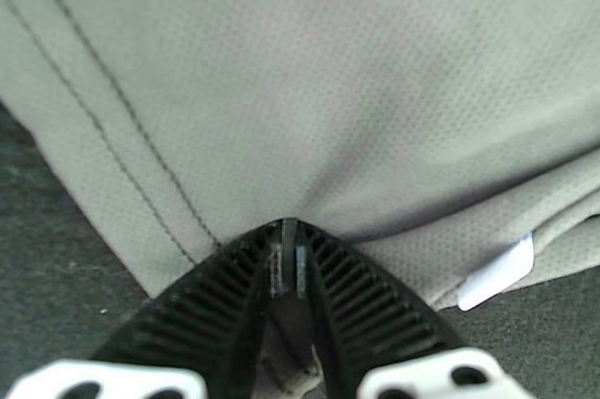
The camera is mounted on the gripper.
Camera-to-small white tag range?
154 mm
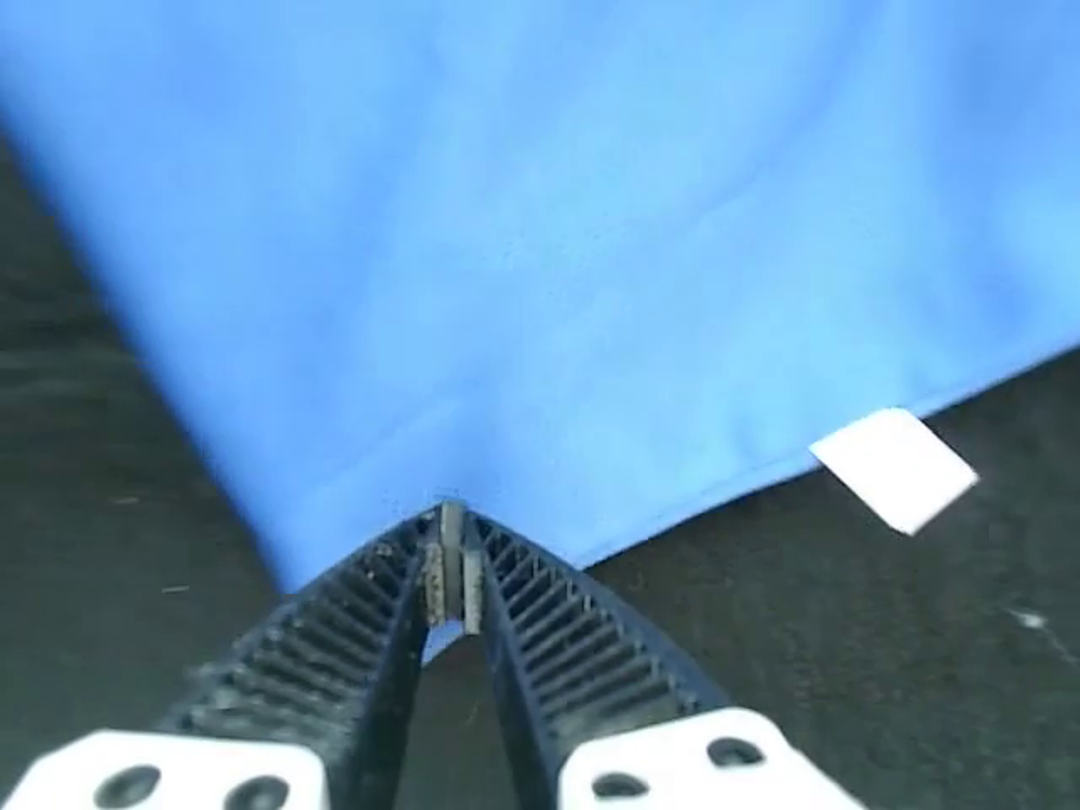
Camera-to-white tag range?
138 mm
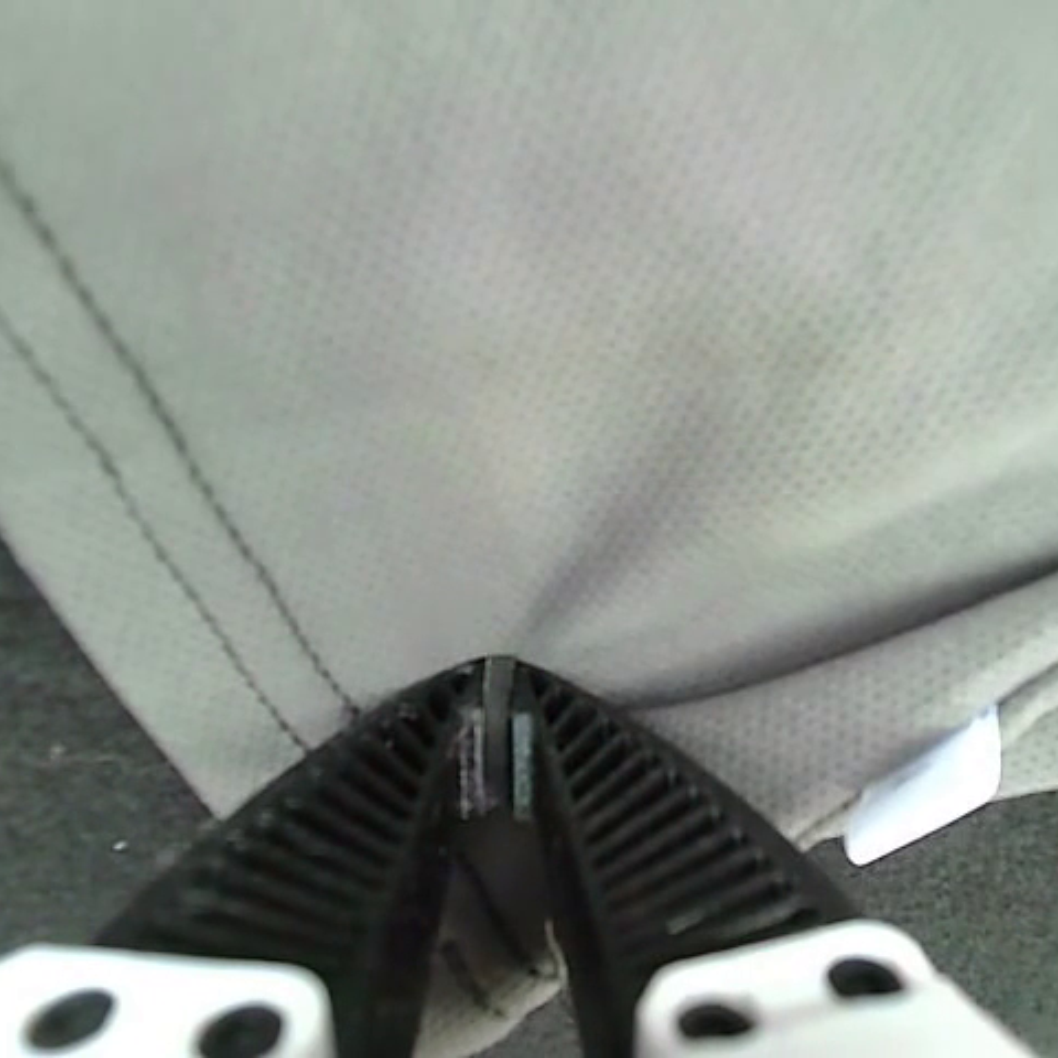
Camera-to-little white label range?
164 mm
